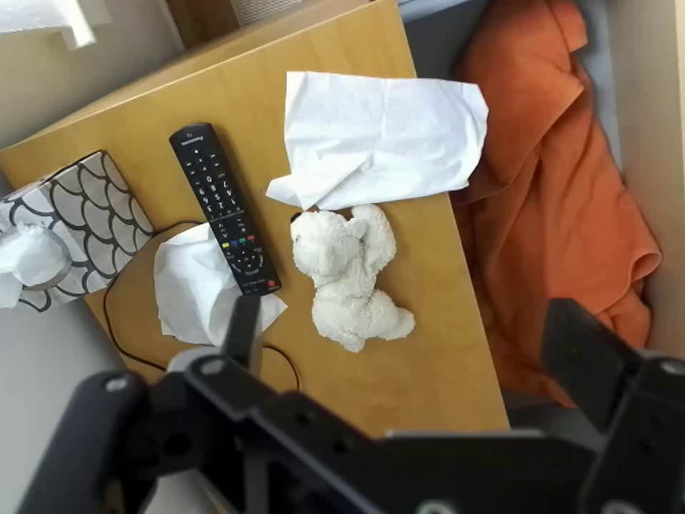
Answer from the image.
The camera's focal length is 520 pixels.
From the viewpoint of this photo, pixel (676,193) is 25.0 in away.
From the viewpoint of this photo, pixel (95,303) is 26.4 in away.
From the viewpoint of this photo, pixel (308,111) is 21.3 in away.
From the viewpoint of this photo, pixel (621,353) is 5.1 in away.
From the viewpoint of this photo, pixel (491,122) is 28.1 in away.
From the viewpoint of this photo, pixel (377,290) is 23.6 in away.
